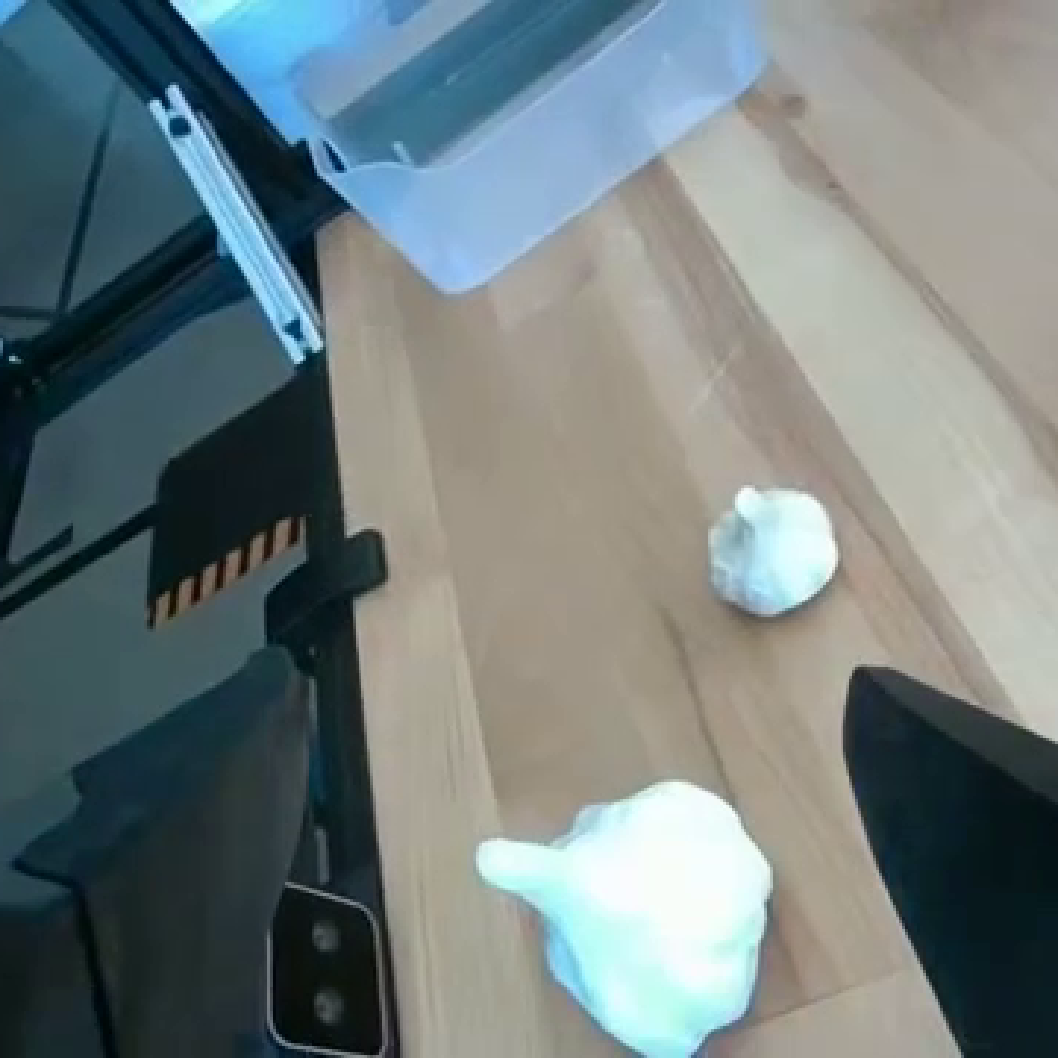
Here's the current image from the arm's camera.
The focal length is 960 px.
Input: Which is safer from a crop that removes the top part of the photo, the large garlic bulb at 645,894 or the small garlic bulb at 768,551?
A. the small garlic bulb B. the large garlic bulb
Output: B
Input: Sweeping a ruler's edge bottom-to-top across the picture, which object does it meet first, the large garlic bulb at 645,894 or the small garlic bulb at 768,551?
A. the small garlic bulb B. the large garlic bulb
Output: B
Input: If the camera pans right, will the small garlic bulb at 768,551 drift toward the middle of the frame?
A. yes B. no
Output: A
